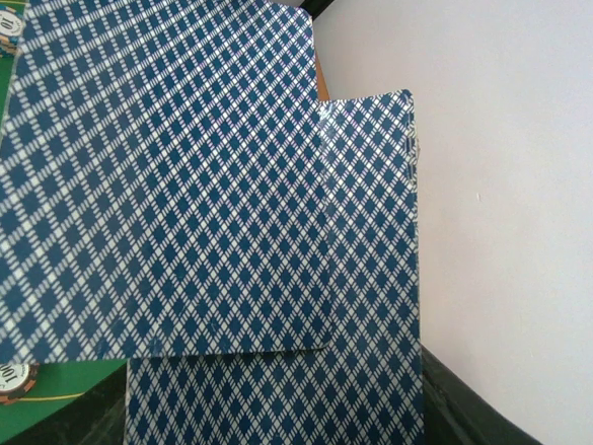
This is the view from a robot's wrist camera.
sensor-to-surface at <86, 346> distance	56 mm
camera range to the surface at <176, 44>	77 mm
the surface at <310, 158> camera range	86 mm
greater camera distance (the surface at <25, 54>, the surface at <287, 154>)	the surface at <287, 154>
